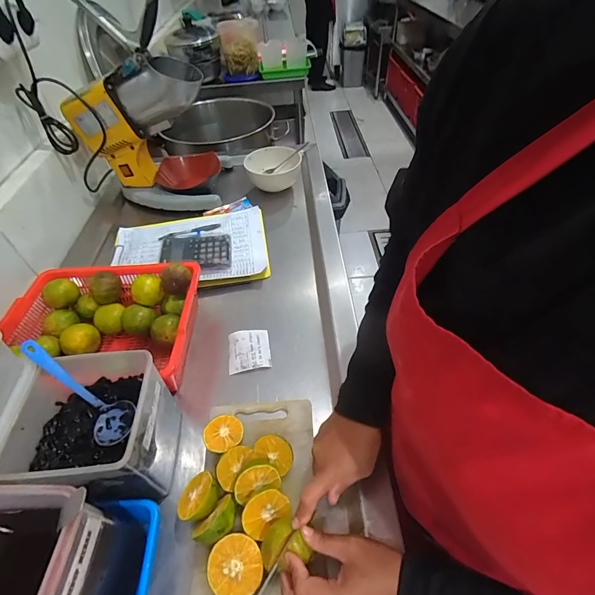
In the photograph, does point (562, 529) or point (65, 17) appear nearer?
point (562, 529)

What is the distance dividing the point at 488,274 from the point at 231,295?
1.731 ft

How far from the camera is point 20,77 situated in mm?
693

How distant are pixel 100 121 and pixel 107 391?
0.626m

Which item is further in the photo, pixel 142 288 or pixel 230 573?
pixel 142 288

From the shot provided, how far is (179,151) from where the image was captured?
112.4 centimetres

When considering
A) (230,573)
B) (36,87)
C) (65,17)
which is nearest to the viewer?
(230,573)

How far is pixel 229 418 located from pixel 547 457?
1.274 feet

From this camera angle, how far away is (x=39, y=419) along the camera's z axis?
0.407m

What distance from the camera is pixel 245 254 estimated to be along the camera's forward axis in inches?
28.53

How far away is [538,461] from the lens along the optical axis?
0.541 ft

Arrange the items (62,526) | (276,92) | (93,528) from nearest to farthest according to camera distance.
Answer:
(62,526)
(93,528)
(276,92)

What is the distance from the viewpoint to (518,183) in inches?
7.39

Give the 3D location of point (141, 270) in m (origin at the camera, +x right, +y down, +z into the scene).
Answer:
(-0.277, -0.048, 0.615)

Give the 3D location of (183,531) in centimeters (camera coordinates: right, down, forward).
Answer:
(-14.0, 28.6, 42.0)

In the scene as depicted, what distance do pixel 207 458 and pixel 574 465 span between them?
0.422m

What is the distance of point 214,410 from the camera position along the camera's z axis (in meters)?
0.504

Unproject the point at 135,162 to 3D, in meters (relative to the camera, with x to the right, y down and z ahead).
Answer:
(-0.395, -0.330, 0.851)

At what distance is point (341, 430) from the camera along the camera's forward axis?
389 mm

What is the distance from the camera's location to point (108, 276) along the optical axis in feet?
1.942

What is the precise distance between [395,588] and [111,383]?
0.390 m

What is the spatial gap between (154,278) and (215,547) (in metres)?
0.406

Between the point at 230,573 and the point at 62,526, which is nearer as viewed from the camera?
the point at 62,526
